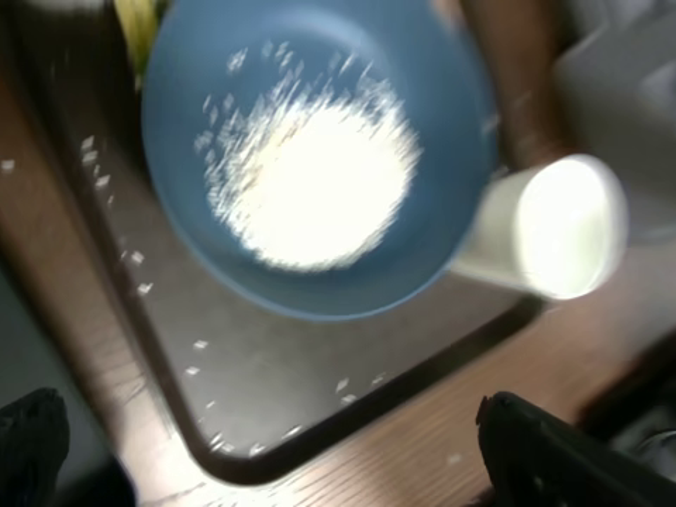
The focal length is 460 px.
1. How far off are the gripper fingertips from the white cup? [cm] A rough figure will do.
23
